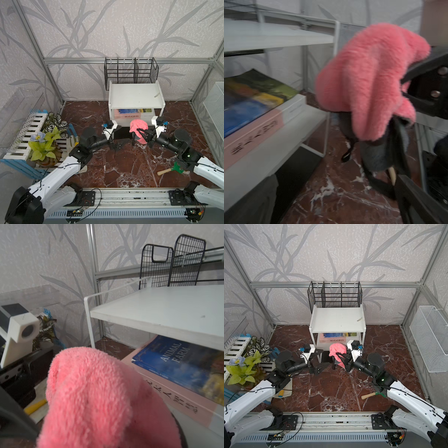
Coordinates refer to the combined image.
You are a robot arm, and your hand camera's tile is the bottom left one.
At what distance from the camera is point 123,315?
19.4cm

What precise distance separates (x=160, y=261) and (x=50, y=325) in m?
0.445

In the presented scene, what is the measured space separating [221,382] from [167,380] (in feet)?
0.232

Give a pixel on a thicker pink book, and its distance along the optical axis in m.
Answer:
(174, 396), 0.261 m

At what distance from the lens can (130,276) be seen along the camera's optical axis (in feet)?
2.182

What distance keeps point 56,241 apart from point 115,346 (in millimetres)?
623

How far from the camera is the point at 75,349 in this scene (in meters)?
0.083

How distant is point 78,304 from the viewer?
0.779 m

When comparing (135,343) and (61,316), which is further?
(135,343)

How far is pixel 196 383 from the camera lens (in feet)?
0.793

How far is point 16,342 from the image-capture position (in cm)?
15.3

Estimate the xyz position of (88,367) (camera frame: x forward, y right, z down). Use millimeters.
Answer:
(68, -13, 16)

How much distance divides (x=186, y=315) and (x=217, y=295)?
0.305 ft

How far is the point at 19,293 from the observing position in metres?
0.527

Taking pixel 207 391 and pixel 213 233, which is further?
pixel 213 233

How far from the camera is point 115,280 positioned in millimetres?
733

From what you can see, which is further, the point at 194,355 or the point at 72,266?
the point at 72,266

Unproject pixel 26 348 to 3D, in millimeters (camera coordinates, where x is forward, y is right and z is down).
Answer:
(175, -135, 19)
